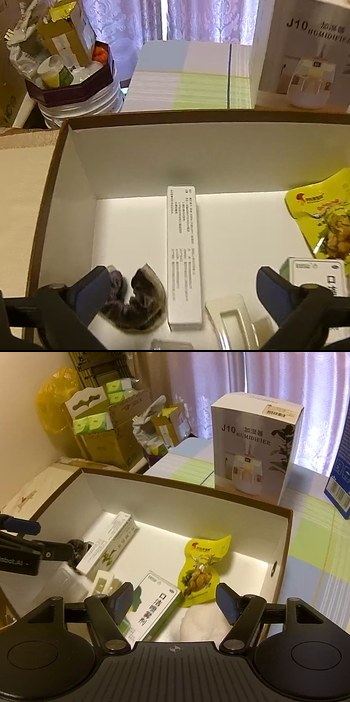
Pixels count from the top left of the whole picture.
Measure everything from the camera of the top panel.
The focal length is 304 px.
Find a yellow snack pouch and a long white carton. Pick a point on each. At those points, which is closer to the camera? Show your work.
Yellow snack pouch: pixel (338, 221), depth ≈ 25.7 cm
Long white carton: pixel (185, 261), depth ≈ 22.9 cm
Comparison: 22.9 < 25.7
Answer: long white carton
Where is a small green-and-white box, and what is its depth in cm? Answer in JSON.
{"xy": [318, 273], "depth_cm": 23.2}
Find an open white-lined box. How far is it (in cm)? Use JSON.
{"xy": [78, 168], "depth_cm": 23.2}
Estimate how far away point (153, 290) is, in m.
0.22
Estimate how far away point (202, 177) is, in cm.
27.5
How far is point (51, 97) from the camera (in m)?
0.73
